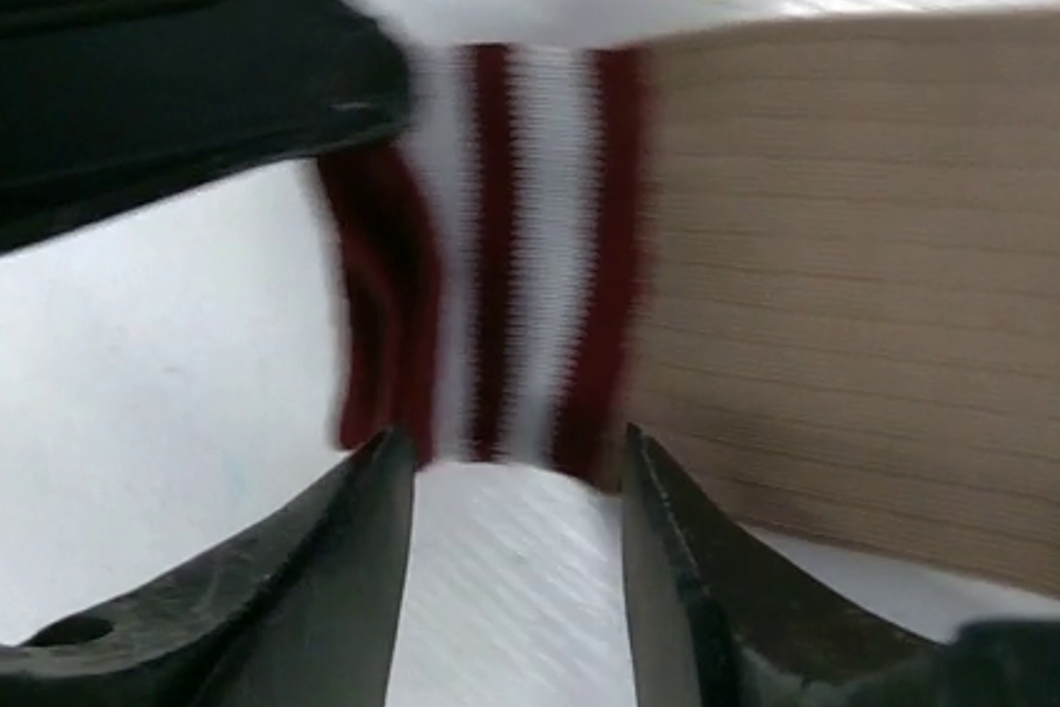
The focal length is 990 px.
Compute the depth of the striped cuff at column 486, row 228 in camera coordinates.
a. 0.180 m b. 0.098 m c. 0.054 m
a. 0.180 m
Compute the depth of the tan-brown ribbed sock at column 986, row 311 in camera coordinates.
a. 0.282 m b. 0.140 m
b. 0.140 m
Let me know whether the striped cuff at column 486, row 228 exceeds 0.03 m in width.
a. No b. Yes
b. Yes
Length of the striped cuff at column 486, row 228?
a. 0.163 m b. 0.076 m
b. 0.076 m
